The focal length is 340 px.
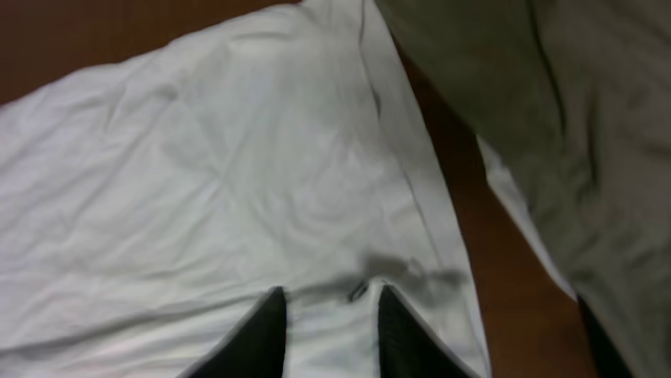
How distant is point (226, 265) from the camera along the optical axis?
283 mm

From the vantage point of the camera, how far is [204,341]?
27.7cm

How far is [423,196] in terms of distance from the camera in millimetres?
264

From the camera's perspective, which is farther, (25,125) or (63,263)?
(25,125)

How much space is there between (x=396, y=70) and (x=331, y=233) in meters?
0.144

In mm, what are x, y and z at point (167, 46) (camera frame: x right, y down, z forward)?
(-159, -135, 324)

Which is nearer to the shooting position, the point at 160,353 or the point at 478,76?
the point at 478,76

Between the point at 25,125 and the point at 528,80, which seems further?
the point at 25,125

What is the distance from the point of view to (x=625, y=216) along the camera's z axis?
0.216 m

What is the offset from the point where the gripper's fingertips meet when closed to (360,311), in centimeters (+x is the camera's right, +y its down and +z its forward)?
(2.1, 6.0, 16.5)

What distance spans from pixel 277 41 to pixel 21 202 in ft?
0.959

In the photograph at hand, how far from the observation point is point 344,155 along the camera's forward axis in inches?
10.99

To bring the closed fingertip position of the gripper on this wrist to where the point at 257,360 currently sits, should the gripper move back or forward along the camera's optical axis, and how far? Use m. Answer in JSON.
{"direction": "back", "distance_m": 0.033}

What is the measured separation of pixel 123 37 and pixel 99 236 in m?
0.196

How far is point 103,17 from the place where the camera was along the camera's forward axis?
0.343 meters

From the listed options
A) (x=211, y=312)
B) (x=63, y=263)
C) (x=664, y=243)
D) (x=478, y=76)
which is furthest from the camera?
(x=63, y=263)

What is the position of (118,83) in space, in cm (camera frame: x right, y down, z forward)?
(-20.7, -10.1, 32.8)

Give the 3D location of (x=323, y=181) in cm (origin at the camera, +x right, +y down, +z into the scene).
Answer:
(-0.7, -0.5, 27.9)

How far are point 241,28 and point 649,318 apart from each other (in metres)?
0.374

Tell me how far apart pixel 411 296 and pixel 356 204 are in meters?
0.081

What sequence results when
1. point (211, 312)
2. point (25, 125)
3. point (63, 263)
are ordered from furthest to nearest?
point (25, 125), point (63, 263), point (211, 312)

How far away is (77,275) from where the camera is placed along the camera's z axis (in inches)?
12.02

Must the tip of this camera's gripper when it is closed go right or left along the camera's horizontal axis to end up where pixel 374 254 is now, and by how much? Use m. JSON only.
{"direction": "right", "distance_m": 0.033}

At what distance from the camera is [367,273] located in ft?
0.862

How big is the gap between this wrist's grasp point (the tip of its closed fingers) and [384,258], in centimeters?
17.3

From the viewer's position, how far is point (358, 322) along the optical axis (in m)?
0.258

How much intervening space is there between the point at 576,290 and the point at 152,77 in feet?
1.274
